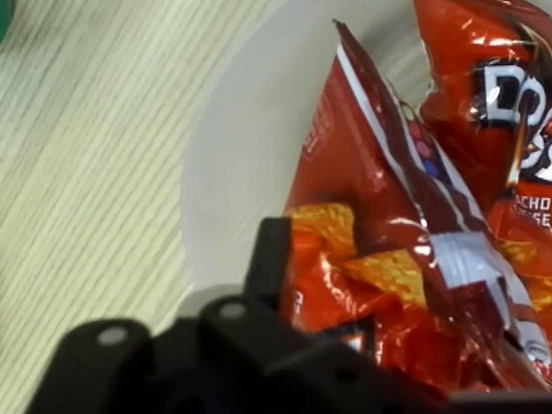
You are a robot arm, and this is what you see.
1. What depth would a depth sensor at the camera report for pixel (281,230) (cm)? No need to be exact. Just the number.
15
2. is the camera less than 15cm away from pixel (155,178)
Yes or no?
no
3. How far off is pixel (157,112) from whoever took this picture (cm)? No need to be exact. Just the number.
33
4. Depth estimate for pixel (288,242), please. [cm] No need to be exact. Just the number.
15
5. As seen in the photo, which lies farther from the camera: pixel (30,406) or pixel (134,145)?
pixel (134,145)
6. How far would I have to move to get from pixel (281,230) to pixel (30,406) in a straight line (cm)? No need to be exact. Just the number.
6
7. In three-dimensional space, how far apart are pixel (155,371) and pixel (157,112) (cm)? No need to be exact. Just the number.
23
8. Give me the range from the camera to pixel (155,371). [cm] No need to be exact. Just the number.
12
